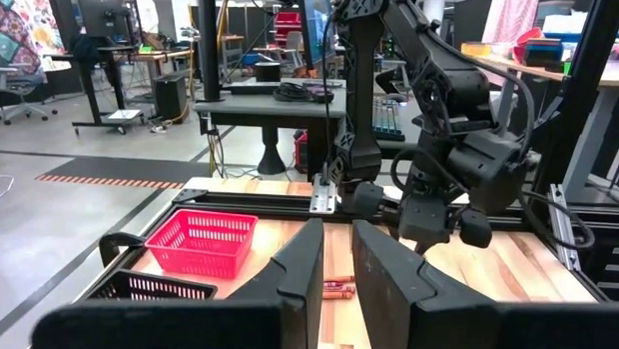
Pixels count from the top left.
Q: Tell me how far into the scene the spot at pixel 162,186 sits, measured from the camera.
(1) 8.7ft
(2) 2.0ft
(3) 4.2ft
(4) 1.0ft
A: (1) 8.7ft
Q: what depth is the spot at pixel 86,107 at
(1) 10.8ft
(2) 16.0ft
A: (2) 16.0ft
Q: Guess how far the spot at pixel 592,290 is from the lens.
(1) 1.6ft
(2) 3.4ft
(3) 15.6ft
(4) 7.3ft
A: (1) 1.6ft
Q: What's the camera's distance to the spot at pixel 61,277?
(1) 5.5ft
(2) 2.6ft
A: (1) 5.5ft
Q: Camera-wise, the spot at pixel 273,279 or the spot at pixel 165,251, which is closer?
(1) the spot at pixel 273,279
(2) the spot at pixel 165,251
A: (1) the spot at pixel 273,279
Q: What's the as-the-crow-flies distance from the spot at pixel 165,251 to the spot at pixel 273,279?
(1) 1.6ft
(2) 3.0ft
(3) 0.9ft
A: (1) 1.6ft
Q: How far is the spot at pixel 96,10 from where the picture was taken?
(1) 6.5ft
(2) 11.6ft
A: (2) 11.6ft
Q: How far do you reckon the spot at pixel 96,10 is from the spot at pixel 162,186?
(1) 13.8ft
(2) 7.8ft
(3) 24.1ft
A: (2) 7.8ft
